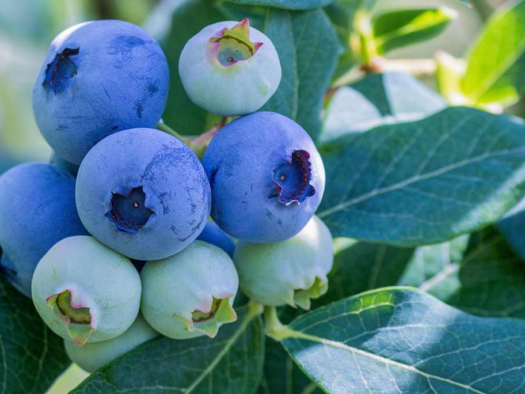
The width of the blueberry at (99,85) is 0.6 inches.
To grasp the unripe pale green blueberry at (86,290), the gripper must open about 0.5 inches.
Side to side, the width of the cluster of blueberries at (157,191) is about 1.4 inches.
